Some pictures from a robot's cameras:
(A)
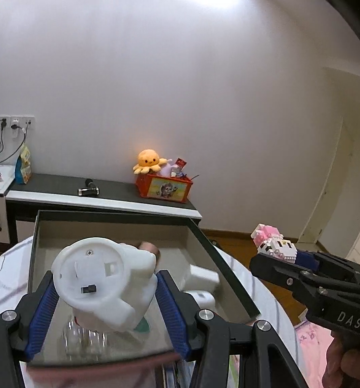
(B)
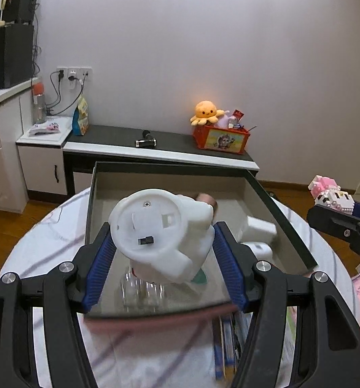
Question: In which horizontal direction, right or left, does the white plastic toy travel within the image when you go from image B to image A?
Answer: left

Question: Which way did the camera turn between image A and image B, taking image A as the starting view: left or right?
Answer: left

